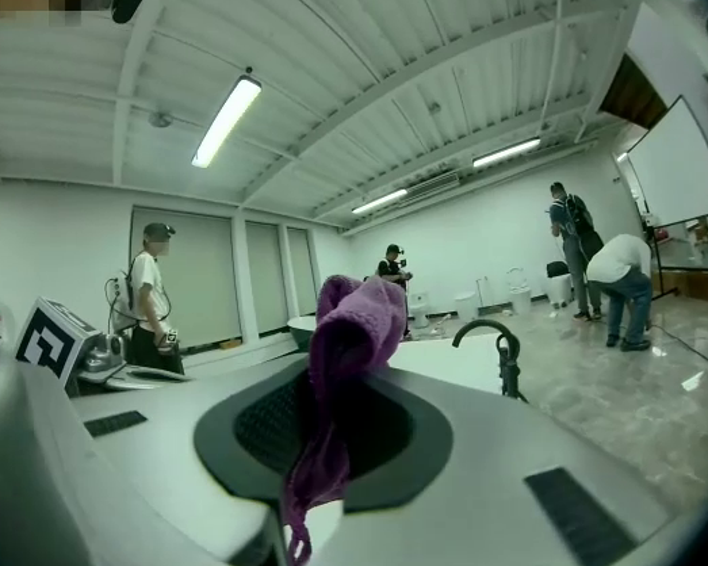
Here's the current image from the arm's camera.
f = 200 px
(1) in the picture how much farther away the point at 393,146 is than the point at 198,168
Options: 0.19 m | 0.60 m | 0.34 m
Solution: 0.60 m
(2) in the picture how much farther away the point at 515,234 is than the point at 374,153
Options: 0.44 m | 0.85 m
Solution: 0.85 m
(3) I want to know how far the point at 393,146 is from the point at 213,360.
Options: 17.74 m | 3.98 m | 8.40 m
Solution: 3.98 m
